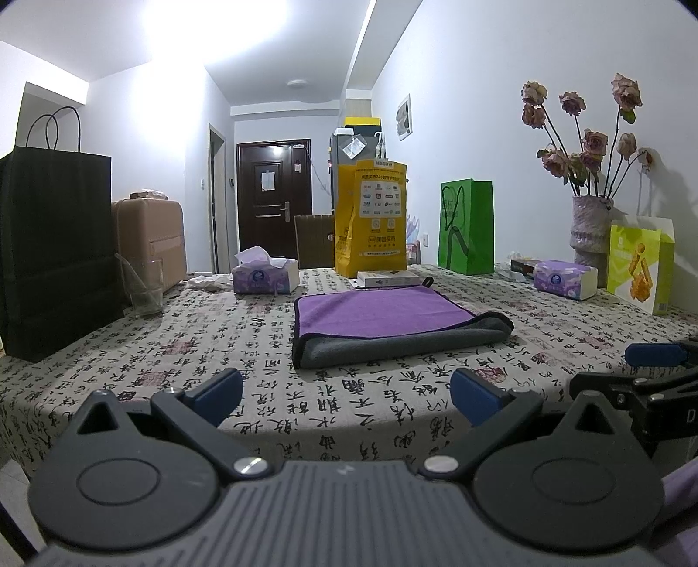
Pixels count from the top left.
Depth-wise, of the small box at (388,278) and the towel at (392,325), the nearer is the towel.
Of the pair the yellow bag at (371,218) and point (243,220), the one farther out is point (243,220).
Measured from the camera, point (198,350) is 15.7 inches away.
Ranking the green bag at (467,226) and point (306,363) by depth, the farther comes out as the green bag at (467,226).
